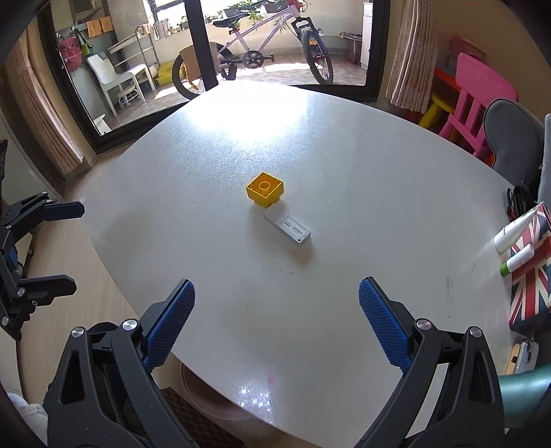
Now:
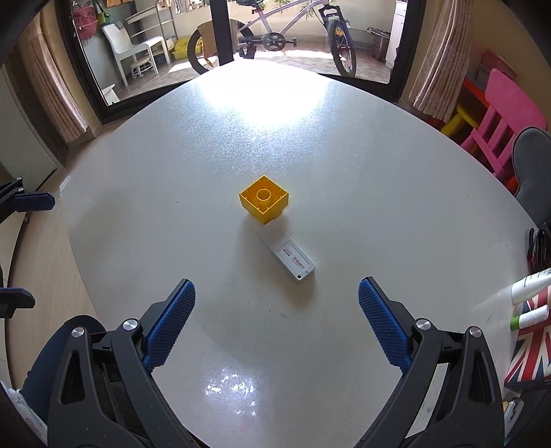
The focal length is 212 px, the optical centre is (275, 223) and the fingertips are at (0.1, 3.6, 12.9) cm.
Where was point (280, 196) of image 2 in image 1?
[277, 185]
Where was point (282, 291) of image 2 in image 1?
[288, 253]
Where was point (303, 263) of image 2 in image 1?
[301, 230]
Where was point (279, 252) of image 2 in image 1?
[281, 224]
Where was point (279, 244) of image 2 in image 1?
[281, 219]
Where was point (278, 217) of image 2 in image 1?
[277, 202]
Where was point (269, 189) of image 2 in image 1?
[268, 181]
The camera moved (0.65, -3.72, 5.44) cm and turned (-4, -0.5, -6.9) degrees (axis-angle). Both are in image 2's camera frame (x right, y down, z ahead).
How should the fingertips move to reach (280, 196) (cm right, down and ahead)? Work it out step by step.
Same point in image 1: (277, 185)
Lens distortion: small
Without the rotation = (277, 185) rotated by (4, 0.5, 6.9) degrees = (284, 170)
Shift in y = 170 - 196 = -26 px
Pixels from centre = 170 - 223 = -53 px
Depth = (focal length × move down - pixels from centre × move ahead) / shift = (212 × (-3.72) - (-53) × 5.44) / (-26) = (-788.64 - (-288.32)) / (-26) = -500.32 / (-26) = 19.2 cm
Right of the camera = (x - centre x) × depth / focal length = (280 - 275) × 19.2 / 212 = 0.5 cm
Down from the camera = (y - centre y) × depth / focal length = (196 - 223) × 19.2 / 212 = -2.4 cm
From the fingertips = (right, down, depth) - fingertips = (0.5, -2.4, 19.2) - (0.1, 3.6, 12.9) = (0.4, -6.0, 6.3) cm
If I closed now, would that point be between the fingertips? no
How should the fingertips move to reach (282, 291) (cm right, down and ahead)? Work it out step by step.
Same point in image 1: (288, 253)
Lens distortion: small
Without the rotation = (288, 253) rotated by (4, 0.5, 6.9) degrees = (287, 240)
Shift in y = 240 - 291 = -51 px
Pixels from centre = 240 - 223 = 17 px
Depth = (focal length × move down - pixels from centre × move ahead) / shift = (212 × (-3.72) - 17 × 5.44) / (-51) = (-788.64 - 92.48) / (-51) = -881.12 / (-51) = 17.3 cm
Right of the camera ≈ 0.6 cm
Down from the camera ≈ 5.7 cm
From the fingertips = (right, down, depth) - fingertips = (0.6, 5.7, 17.3) - (0.1, 3.6, 12.9) = (0.5, 2.1, 4.4) cm
If I closed now, would that point be between the fingertips? no
